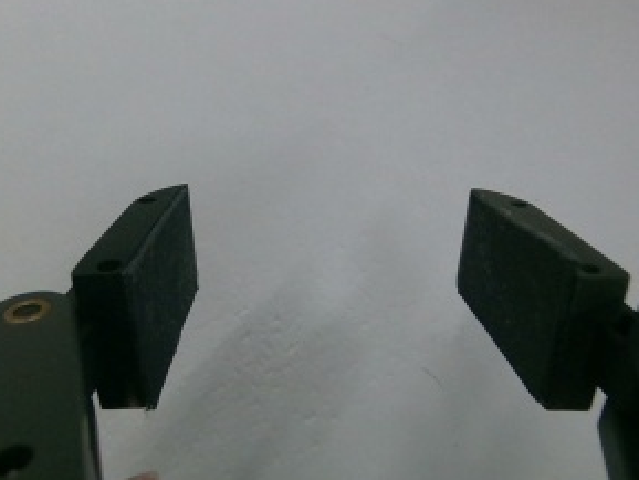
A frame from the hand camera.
point (564, 149) distance from viewpoint - 7 inches
viewer distance to point (58, 111) - 7 inches
lens-to-point (166, 240) distance - 3 inches
range to point (511, 94) - 7 inches
point (631, 363) distance from viewpoint - 3 inches
point (248, 25) range from camera - 8 inches
depth to point (434, 211) - 6 inches
